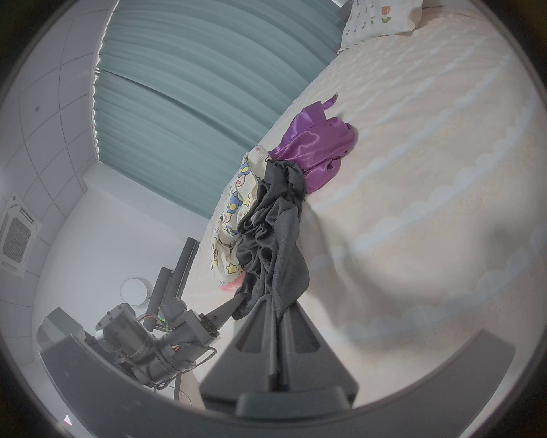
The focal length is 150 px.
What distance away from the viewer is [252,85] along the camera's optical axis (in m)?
1.011

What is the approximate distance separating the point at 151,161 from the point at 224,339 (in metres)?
2.452

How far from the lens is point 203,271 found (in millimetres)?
632

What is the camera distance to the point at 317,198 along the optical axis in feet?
0.703

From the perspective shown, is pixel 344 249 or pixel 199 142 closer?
pixel 344 249

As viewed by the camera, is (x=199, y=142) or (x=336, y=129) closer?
(x=336, y=129)

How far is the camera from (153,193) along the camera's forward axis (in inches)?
85.12

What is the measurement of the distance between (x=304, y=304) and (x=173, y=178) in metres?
2.453

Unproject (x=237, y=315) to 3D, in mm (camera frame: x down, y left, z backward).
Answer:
(152, 56, -206)

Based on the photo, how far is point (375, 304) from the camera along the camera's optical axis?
0.299ft

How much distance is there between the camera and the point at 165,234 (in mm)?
2300

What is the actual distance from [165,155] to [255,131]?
1277mm

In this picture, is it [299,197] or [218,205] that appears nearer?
[299,197]

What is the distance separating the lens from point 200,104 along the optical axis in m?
1.137

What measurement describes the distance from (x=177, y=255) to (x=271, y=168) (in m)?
2.785

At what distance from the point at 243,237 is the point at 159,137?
6.772 feet

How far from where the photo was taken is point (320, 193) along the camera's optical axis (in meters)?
0.212

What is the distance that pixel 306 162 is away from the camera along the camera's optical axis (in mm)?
213

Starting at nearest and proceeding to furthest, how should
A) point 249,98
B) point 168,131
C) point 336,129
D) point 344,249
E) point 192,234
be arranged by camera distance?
point 344,249 → point 336,129 → point 249,98 → point 168,131 → point 192,234

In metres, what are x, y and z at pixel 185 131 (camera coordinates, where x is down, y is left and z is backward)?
(-0.991, 0.977, -1.359)

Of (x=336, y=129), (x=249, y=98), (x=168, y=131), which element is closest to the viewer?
(x=336, y=129)

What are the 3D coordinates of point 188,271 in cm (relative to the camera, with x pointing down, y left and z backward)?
(84.2, 136.0, -210.2)

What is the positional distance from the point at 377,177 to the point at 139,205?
2995mm
